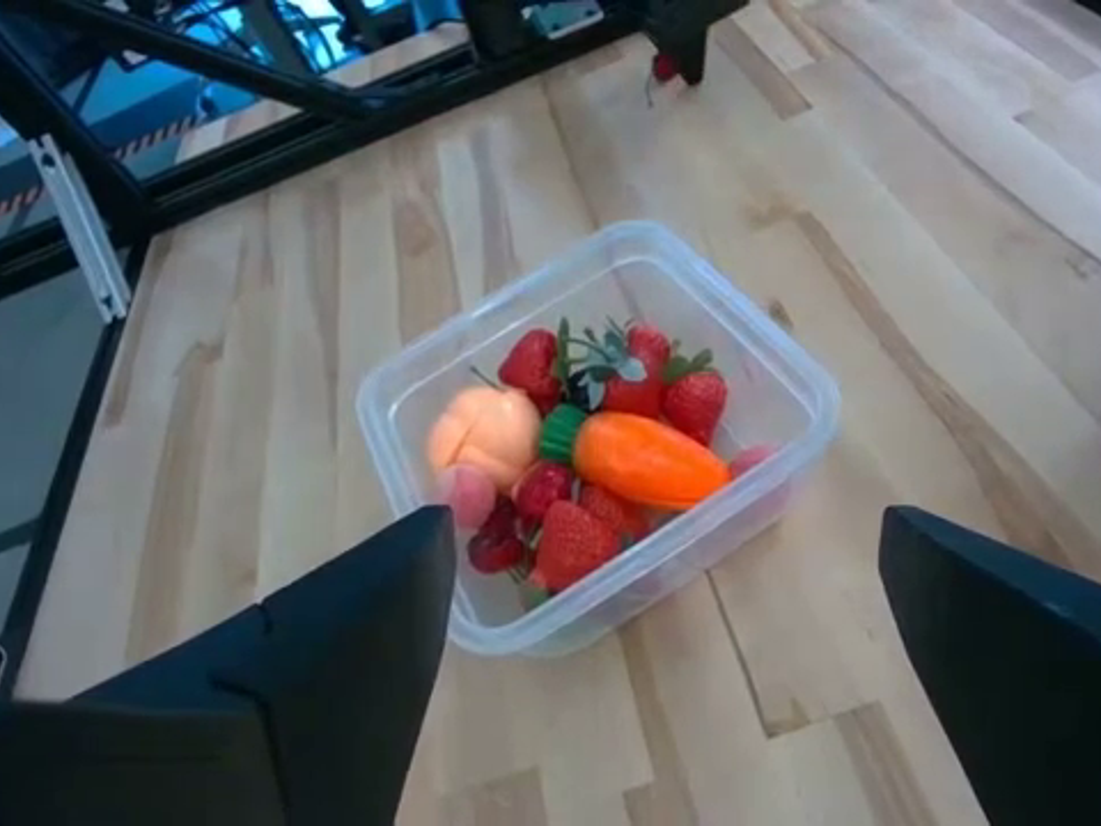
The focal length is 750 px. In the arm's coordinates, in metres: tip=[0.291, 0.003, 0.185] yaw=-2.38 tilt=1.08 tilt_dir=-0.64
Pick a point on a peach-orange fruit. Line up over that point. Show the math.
Peach-orange fruit: at (482, 430)
Where the gripper would land: (820, 818)
Error right in the image ≈ -0.121 m
Error up in the image ≈ 0.157 m
Image right, in the arm's axes = (cos(yaw), sin(yaw)) = (cos(-2.38), sin(-2.38)) = (-0.724, -0.690)
Image up, in the arm's axes = (-sin(yaw), cos(yaw)) = (0.690, -0.724)
Move = error right * image right + error up * image up = -0.121 * (-0.724, -0.690) + 0.157 * (0.690, -0.724) = (0.196, -0.030) m
Target = tip + move = (0.291, 0.003) + (0.196, -0.030) = (0.487, -0.027) m
Distance to move = sqrt(0.196^2 + (-0.030)^2) = 0.198 m
Lined up to begin with (within 0.02 m)? 0.198 >= 0.02, so no
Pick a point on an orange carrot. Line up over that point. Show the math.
Orange carrot: at (650, 455)
Where the gripper would land: (820, 818)
Error right in the image ≈ -0.046 m
Error up in the image ≈ 0.135 m
Image right, in the arm's axes = (cos(yaw), sin(yaw)) = (cos(-2.38), sin(-2.38)) = (-0.724, -0.690)
Image up, in the arm's axes = (-sin(yaw), cos(yaw)) = (0.690, -0.724)
Move = error right * image right + error up * image up = -0.046 * (-0.724, -0.690) + 0.135 * (0.690, -0.724) = (0.126, -0.066) m
Target = tip + move = (0.291, 0.003) + (0.126, -0.066) = (0.417, -0.063) m
Distance to move = sqrt(0.126^2 + (-0.066)^2) = 0.142 m
Lined up to begin with (within 0.02 m)? 0.142 >= 0.02, so no
